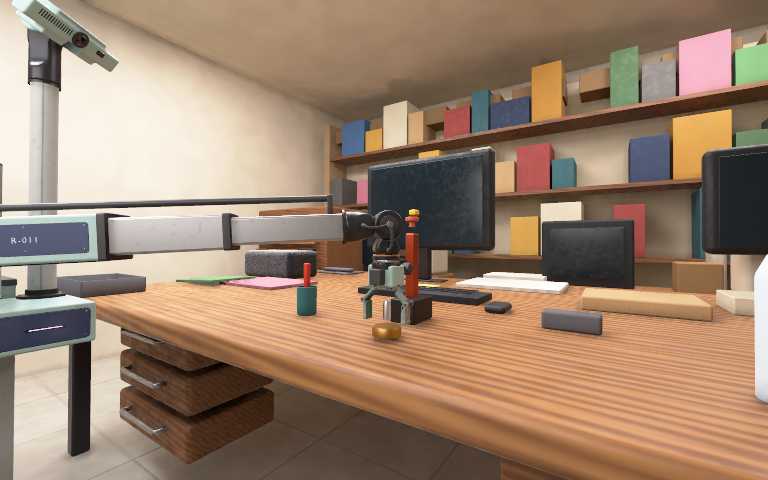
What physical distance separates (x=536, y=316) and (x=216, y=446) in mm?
1252

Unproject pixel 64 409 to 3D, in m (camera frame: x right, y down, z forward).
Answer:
(-1.913, 1.015, 2.044)

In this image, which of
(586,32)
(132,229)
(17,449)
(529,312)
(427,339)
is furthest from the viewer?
(586,32)

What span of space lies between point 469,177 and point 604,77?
2.230 metres

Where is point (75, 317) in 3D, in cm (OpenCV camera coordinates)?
(-68.3, 17.2, 75.6)

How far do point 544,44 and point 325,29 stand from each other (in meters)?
2.170

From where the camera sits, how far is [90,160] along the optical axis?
9.407ft

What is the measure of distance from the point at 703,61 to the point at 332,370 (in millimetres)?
3649

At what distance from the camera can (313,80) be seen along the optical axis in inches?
165.23

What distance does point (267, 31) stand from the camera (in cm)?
322.7

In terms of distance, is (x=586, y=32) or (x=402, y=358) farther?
(x=586, y=32)

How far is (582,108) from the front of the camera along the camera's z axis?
3.391 metres

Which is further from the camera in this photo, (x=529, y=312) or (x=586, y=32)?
(x=586, y=32)

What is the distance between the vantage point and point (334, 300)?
1374mm

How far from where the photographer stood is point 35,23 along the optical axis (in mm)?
789

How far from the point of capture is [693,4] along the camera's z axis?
2847 mm

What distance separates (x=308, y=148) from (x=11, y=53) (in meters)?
2.941

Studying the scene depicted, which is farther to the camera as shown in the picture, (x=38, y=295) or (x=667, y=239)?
(x=667, y=239)

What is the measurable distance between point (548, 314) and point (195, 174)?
146.50 inches

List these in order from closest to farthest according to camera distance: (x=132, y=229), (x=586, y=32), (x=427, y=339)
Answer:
(x=132, y=229)
(x=427, y=339)
(x=586, y=32)

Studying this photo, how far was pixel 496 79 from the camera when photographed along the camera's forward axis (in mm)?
4157

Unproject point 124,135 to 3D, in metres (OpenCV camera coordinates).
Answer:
(-2.333, -0.939, 3.069)

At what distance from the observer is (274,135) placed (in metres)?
4.441
